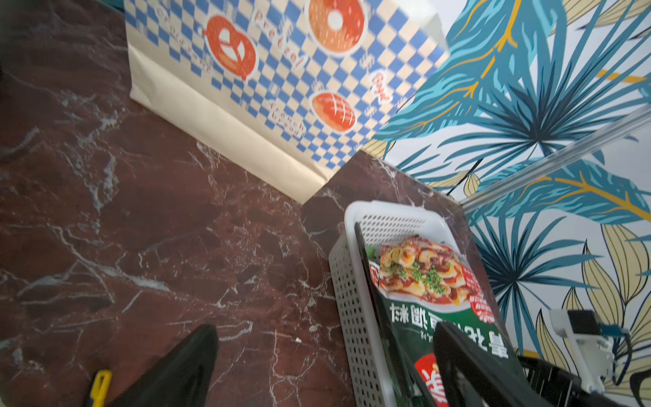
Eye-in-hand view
Aligning the claw with the bag at 281,79 in the gripper's own frame takes 44 mm to the left and 88 mm up.
The white basket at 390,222 lies roughly 281 mm from the fingertips.
The approach-axis offset between the TCP and the bag at 281,79 is 197 mm.
